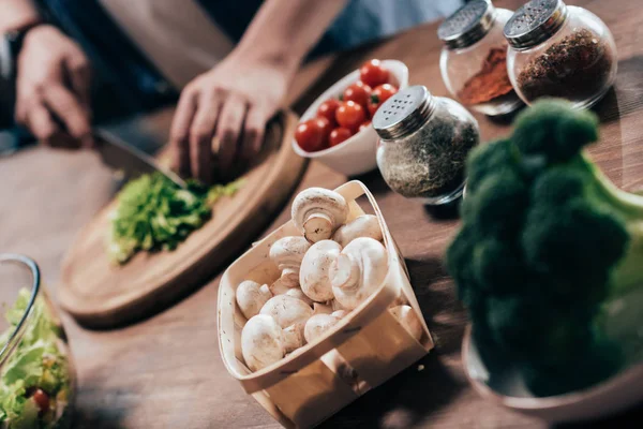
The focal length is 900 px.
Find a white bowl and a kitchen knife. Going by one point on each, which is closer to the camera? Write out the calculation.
White bowl: pixel (361, 141), depth: about 86.6 cm
Kitchen knife: pixel (130, 158), depth: about 113.4 cm
Comparison: 86.6 < 113.4
Closer to the camera: white bowl
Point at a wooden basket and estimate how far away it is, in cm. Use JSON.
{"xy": [331, 353], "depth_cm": 67.8}
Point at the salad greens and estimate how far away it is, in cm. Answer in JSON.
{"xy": [160, 213], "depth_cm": 100.8}
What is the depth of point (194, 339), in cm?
86.5
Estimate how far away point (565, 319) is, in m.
0.538
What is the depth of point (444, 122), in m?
0.753
